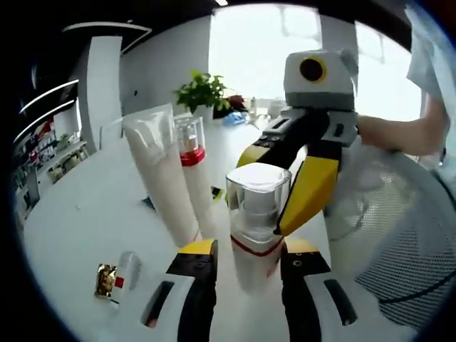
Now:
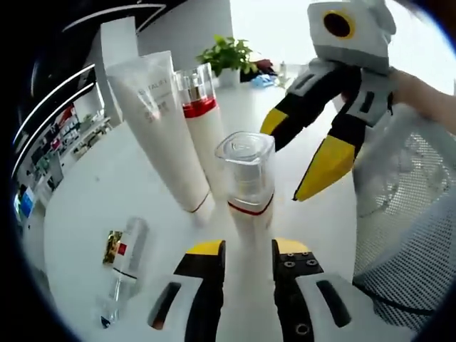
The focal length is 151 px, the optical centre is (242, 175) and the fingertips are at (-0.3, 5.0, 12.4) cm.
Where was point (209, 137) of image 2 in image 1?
[199, 184]
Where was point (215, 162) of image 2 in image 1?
[203, 204]
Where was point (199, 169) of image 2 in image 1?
[191, 210]
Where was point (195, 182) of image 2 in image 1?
[188, 222]
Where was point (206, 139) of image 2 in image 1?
[197, 185]
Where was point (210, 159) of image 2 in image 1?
[199, 202]
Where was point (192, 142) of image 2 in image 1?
[186, 187]
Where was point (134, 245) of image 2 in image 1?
[131, 279]
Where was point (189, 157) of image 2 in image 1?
[184, 200]
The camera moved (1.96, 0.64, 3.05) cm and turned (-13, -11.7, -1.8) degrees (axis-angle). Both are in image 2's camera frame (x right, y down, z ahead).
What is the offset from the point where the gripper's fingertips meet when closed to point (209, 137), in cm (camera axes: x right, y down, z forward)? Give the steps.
Match in image 1: (199, 184)
Lens distortion: small
Without the rotation = (199, 184) rotated by (13, 11.7, 1.8) degrees = (231, 149)
Parallax in x = 231 - 209 = 22 px
Pixels from centre = 231 - 242 = -11 px
Depth = (focal length * move right - pixels from centre * move ahead) / parallax = (151 * 1.96 - (-11) * 3.05) / 22 = (295.96 - (-33.55)) / 22 = 329.51 / 22 = 15.0 cm
Right of the camera ≈ -3.5 cm
Down from the camera ≈ -3.9 cm
From the fingertips = (right, down, depth) - fingertips = (-3.5, -3.9, 15.0) - (-0.3, 5.0, 12.4) = (-3.2, -8.9, 2.6) cm
Between the fingers? no
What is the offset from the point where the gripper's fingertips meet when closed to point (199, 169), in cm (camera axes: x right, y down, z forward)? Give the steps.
Match in image 1: (191, 210)
Lens distortion: too large to triangulate
Depth ≈ 15.2 cm
Right of the camera = (x - centre x) * depth / focal length = (199 - 242) * 15.2 / 151 = -4.3 cm
Down from the camera = (y - centre y) * depth / focal length = (169 - 175) * 15.2 / 151 = -0.6 cm
From the fingertips = (right, down, depth) - fingertips = (-4.3, -0.6, 15.2) - (-0.3, 5.0, 12.4) = (-4.0, -5.6, 2.8) cm
Between the fingers? no
